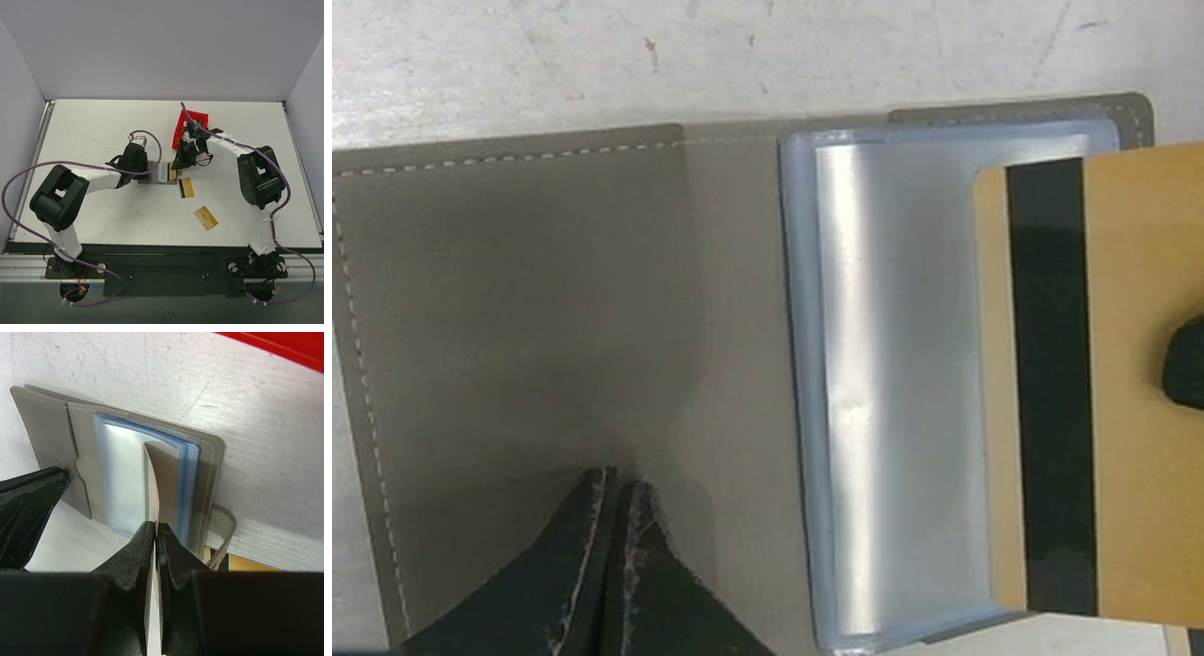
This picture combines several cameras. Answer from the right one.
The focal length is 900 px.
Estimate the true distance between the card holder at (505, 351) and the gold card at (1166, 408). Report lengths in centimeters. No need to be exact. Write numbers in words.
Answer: eleven centimetres
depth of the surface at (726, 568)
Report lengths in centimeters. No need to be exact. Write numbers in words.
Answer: sixteen centimetres
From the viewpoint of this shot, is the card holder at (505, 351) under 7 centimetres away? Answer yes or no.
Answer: no
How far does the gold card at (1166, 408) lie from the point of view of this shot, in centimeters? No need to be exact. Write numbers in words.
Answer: sixteen centimetres
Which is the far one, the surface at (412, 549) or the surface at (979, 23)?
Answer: the surface at (979, 23)
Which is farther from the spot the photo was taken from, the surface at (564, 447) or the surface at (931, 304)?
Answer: the surface at (931, 304)
